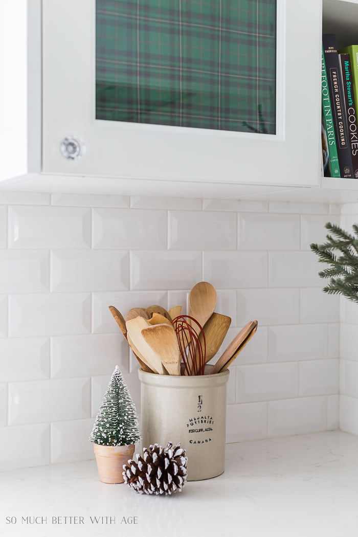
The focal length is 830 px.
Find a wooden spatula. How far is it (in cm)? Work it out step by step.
Pixel: (164, 345)
Edges: (153, 326), (179, 374)
Apparent size = sqrt((179 - 153)^2 + (374 - 326)^2) = 55 px
True size: about 8.8 cm
Distance = focal length * true size / apparent size = 830 * 8.8 / 55 = 132.8 cm
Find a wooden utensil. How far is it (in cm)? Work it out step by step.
Pixel: (124, 332)
Edges: (111, 305), (147, 372)
Apparent size = sqrt((147 - 111)^2 + (372 - 305)^2) = 76 px
True size: about 13.3 cm
Distance = focal length * true size / apparent size = 830 * 13.3 / 76 = 145.2 cm
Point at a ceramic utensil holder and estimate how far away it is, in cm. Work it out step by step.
Pixel: (187, 417)
Edges: (141, 368), (220, 473)
Apparent size = sqrt((220 - 141)^2 + (473 - 368)^2) = 131 px
True size: about 21.7 cm
Distance = focal length * true size / apparent size = 830 * 21.7 / 131 = 137.5 cm
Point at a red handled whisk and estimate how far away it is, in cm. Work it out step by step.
Pixel: (190, 345)
Edges: (183, 315), (196, 374)
Apparent size = sqrt((196 - 183)^2 + (374 - 315)^2) = 60 px
True size: about 10.5 cm
Distance = focal length * true size / apparent size = 830 * 10.5 / 60 = 145.2 cm
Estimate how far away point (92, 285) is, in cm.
149.2
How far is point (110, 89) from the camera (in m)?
1.190
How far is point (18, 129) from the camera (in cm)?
116.2
